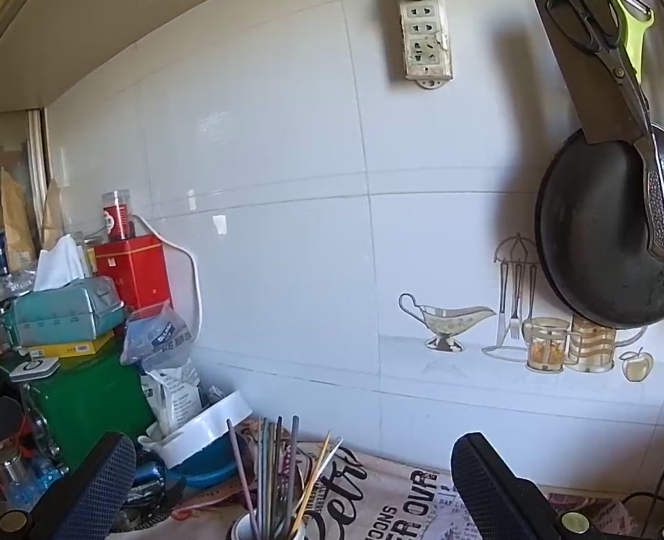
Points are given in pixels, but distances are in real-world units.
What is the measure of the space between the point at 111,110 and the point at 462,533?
1.019 meters

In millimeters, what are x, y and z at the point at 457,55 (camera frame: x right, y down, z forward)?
(160, -271, 433)

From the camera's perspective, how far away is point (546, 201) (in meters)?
0.382

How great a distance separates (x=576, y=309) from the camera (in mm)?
410

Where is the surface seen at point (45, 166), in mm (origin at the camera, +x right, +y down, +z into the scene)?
(-775, -321, 881)

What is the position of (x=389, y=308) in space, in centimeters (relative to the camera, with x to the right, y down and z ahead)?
(8.0, 5.3, 55.7)

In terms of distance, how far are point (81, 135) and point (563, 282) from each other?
98.9 cm

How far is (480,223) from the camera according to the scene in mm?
475

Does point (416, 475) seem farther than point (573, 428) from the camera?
Yes

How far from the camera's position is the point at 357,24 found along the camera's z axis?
0.476 meters

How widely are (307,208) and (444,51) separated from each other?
0.292m

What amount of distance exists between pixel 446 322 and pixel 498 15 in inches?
16.27

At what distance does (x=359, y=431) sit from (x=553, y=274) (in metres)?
0.401

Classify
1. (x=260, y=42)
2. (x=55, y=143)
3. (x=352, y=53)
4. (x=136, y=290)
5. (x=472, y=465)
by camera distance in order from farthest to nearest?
1. (x=55, y=143)
2. (x=136, y=290)
3. (x=260, y=42)
4. (x=352, y=53)
5. (x=472, y=465)

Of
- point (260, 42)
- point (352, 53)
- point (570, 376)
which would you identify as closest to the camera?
point (570, 376)

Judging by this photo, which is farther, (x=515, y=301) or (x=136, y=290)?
(x=136, y=290)

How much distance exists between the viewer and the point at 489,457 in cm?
9.3

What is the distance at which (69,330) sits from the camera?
590 mm

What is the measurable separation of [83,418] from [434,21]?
76.7cm

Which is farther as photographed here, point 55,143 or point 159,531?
point 55,143

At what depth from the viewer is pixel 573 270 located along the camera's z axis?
0.375 metres

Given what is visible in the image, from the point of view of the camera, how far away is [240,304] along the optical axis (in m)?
0.677

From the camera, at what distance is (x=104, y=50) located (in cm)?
63.8
